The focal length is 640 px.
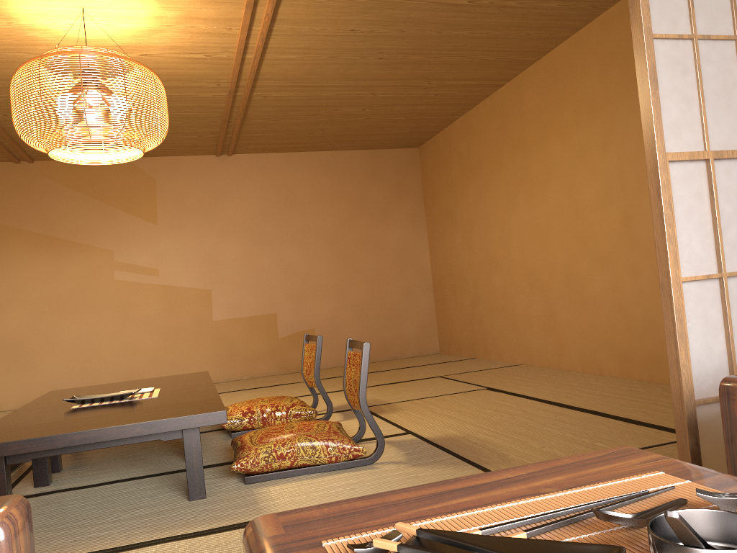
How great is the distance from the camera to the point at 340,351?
7.35 meters

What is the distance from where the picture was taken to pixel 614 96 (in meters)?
4.29

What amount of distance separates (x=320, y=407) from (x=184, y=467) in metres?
1.52

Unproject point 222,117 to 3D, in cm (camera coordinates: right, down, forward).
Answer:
(-132, -155, 575)

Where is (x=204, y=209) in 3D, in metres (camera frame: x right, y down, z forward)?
(-1.80, -0.88, 7.00)

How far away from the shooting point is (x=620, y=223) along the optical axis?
436 centimetres

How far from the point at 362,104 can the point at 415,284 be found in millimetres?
2531

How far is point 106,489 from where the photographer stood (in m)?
2.89

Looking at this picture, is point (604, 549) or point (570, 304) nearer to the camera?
point (604, 549)

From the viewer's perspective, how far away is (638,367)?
14.2 feet

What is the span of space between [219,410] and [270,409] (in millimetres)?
1306

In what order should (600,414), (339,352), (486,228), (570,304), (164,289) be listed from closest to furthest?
(600,414) < (570,304) < (486,228) < (164,289) < (339,352)

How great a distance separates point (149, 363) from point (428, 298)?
3255mm

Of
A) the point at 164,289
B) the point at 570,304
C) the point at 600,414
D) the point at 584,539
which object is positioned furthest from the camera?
the point at 164,289

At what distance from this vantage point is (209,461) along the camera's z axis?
3.24 meters

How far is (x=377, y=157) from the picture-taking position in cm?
758

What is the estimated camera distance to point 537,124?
5.20 meters

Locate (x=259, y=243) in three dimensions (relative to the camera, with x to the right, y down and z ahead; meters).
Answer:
(-1.22, -0.52, 7.15)

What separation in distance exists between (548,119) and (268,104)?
2357 mm

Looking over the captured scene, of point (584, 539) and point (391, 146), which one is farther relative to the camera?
point (391, 146)

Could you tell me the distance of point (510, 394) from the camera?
4279 millimetres

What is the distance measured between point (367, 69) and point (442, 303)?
326cm

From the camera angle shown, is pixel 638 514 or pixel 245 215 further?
pixel 245 215
